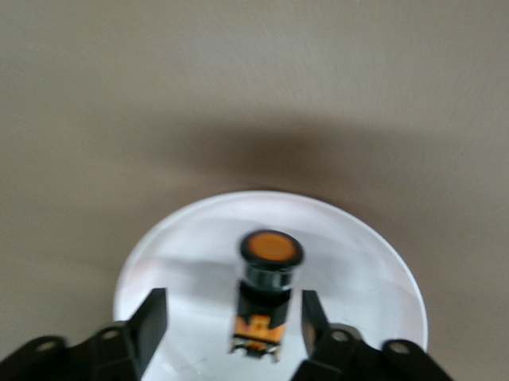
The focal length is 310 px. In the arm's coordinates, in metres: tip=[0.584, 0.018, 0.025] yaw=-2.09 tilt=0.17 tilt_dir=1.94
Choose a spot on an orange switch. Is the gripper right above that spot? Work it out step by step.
Orange switch: at (269, 294)
Where the gripper would land: (236, 303)
Error right in the image: about 0.018 m
Error up in the image: about 0.013 m
Image right, in the arm's axes = (cos(yaw), sin(yaw)) = (cos(-2.09), sin(-2.09)) = (-0.496, -0.868)
Image up, in the arm's axes = (-sin(yaw), cos(yaw)) = (0.868, -0.496)
Move = error right * image right + error up * image up = 0.018 * (-0.496, -0.868) + 0.013 * (0.868, -0.496) = (0.002, -0.022) m
Goal = tip + move = (0.584, 0.018) + (0.002, -0.022) = (0.586, -0.004) m
Length of the move = sqrt(0.002^2 + (-0.022)^2) = 0.022 m
Lined up (within 0.02 m)? 0.022 >= 0.02, so no
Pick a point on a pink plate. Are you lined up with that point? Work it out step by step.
Pink plate: at (199, 237)
Where the gripper would land: (236, 303)
Error right in the image: about -0.023 m
Error up in the image: about 0.030 m
Image right, in the arm's axes = (cos(yaw), sin(yaw)) = (cos(-2.09), sin(-2.09)) = (-0.496, -0.868)
Image up, in the arm's axes = (-sin(yaw), cos(yaw)) = (0.868, -0.496)
Move = error right * image right + error up * image up = -0.023 * (-0.496, -0.868) + 0.030 * (0.868, -0.496) = (0.037, 0.005) m
Goal = tip + move = (0.584, 0.018) + (0.037, 0.005) = (0.621, 0.023) m
Length of the move = sqrt(0.037^2 + 0.005^2) = 0.037 m
Lined up (within 0.02 m)? 0.037 >= 0.02, so no
